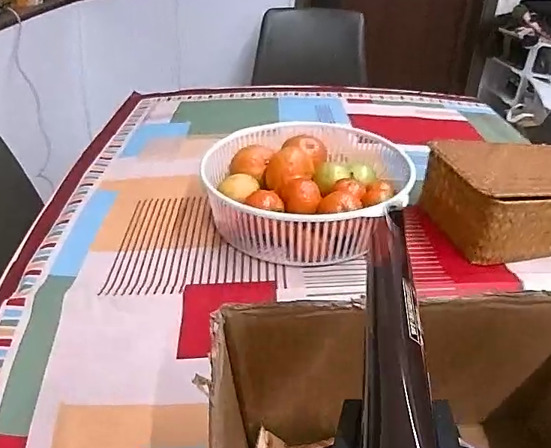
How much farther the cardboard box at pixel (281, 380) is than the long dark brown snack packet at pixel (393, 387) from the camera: 17.3 centimetres.
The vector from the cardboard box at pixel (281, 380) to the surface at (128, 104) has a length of 91.8 centimetres.
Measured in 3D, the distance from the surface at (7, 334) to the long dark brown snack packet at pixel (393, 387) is 45.7 centimetres.
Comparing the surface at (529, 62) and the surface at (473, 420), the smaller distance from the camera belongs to the surface at (473, 420).
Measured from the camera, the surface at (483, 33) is 200.8 centimetres away.
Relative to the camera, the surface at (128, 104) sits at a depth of 102.1 centimetres.
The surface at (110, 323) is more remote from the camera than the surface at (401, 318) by 33.3 centimetres.
